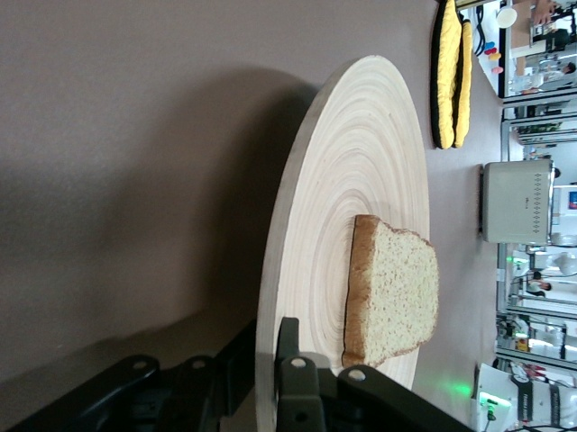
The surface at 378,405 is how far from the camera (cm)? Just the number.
9.8
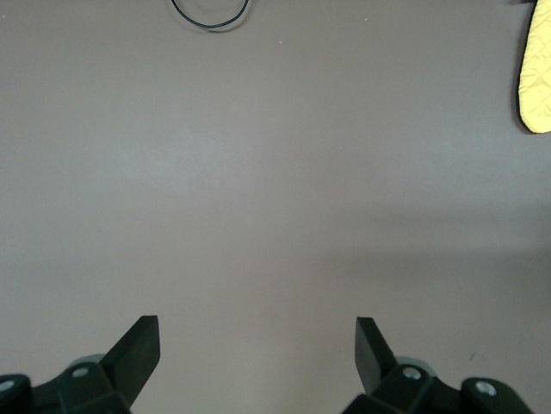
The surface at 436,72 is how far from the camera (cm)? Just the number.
58.9
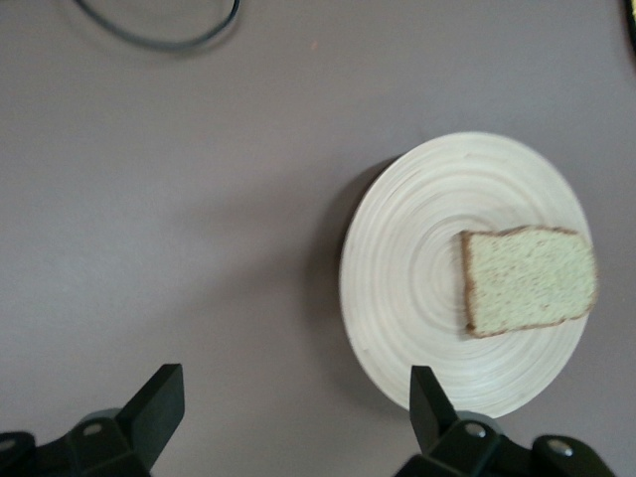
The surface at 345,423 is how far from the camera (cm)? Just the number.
41.3
